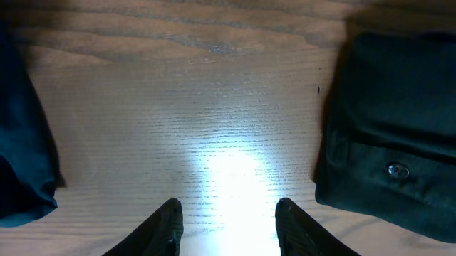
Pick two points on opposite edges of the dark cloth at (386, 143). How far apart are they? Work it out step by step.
Physical size ≈ 15.0 cm
Endpoints: (385, 220), (389, 36)
Size in the image = √((389 − 385)² + (220 − 36)²) = 184 px
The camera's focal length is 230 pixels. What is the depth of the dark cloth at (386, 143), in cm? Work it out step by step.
Distance = focal length × physical size ÷ size in the image = 230 × 15.0 ÷ 184 = 18.8 cm
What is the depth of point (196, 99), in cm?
20.5
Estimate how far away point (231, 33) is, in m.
0.19
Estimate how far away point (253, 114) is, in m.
0.21
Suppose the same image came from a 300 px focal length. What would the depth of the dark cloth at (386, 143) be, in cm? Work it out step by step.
Distance = focal length × physical size ÷ size in the image = 300 × 15.0 ÷ 184 = 24.5 cm
